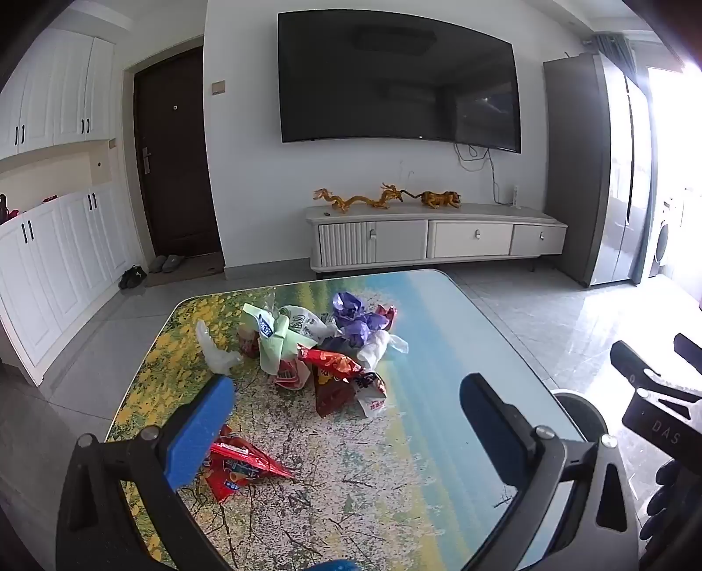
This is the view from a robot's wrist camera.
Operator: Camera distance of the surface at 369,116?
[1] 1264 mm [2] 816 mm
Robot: [1] 1264 mm
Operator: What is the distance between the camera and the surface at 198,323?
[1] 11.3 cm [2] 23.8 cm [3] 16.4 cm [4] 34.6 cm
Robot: [4] 34.6 cm
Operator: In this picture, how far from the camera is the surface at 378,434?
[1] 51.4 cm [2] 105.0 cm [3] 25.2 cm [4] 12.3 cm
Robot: [3] 25.2 cm
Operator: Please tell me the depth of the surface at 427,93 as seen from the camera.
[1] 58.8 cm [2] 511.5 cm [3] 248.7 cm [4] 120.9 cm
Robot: [4] 120.9 cm
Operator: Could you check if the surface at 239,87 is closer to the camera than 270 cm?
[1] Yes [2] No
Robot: [1] Yes
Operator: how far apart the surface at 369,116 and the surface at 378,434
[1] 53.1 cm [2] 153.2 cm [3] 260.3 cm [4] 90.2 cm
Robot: [2] 153.2 cm
